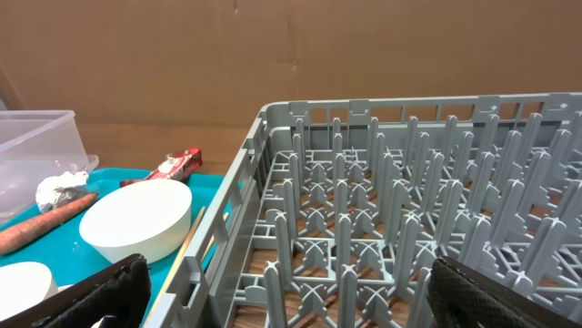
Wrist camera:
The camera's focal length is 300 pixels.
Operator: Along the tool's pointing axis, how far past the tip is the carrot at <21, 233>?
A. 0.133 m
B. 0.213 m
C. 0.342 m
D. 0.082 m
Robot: B. 0.213 m
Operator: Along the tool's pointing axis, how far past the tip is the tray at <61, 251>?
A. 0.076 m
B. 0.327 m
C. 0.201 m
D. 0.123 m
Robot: C. 0.201 m
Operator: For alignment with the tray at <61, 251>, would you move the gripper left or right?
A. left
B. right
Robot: A. left
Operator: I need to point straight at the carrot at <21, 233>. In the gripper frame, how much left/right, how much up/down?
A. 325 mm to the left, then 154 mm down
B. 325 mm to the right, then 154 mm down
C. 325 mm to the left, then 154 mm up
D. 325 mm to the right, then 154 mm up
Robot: A. 325 mm to the left, then 154 mm down
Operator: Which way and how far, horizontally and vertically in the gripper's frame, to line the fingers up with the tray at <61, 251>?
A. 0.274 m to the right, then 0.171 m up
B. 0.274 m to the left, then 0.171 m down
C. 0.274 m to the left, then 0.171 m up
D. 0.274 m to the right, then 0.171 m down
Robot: B. 0.274 m to the left, then 0.171 m down
